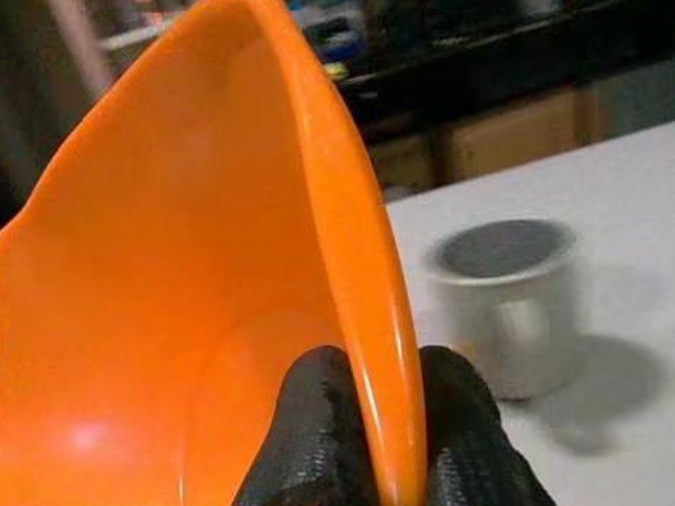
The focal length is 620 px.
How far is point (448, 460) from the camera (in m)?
0.063
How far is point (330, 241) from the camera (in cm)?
7.4
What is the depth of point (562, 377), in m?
0.348
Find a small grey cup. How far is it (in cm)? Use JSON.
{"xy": [505, 307], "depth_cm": 31.9}
